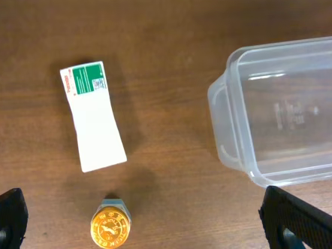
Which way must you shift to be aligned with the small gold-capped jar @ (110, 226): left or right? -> I'd say left.
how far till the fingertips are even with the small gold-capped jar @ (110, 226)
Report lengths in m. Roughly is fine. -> Roughly 0.10 meters.
